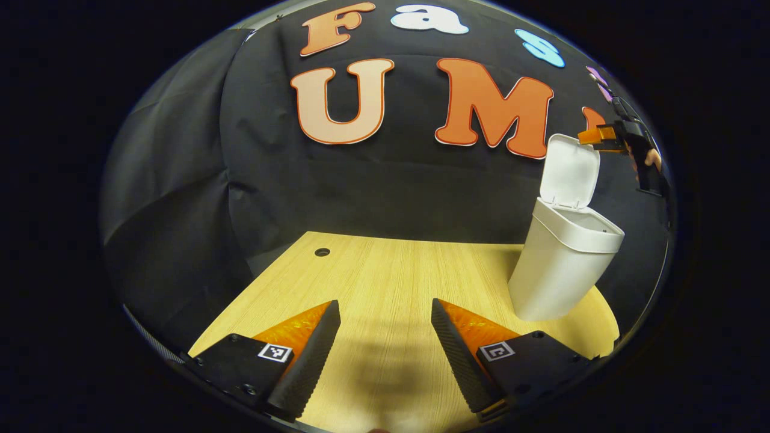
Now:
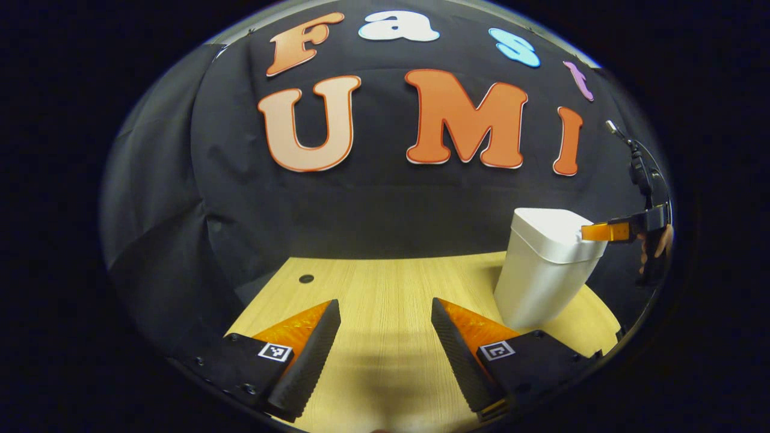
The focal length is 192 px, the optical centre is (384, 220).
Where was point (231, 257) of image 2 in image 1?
[248, 226]
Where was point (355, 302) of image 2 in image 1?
[368, 282]
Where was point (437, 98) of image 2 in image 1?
[467, 85]
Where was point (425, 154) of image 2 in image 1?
[453, 136]
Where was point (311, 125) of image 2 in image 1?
[343, 102]
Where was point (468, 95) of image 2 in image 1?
[497, 85]
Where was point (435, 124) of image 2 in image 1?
[465, 108]
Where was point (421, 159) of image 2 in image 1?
[449, 140]
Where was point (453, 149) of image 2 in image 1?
[480, 133]
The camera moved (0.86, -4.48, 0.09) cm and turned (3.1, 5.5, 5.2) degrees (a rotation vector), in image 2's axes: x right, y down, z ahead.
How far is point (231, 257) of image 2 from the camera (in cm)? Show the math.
In image 1: (248, 226)
Lens distortion: too large to triangulate
Depth ≈ 47.4 cm
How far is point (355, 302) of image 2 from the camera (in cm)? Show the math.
In image 1: (368, 282)
Lens distortion: too large to triangulate
Depth ≈ 45.9 cm
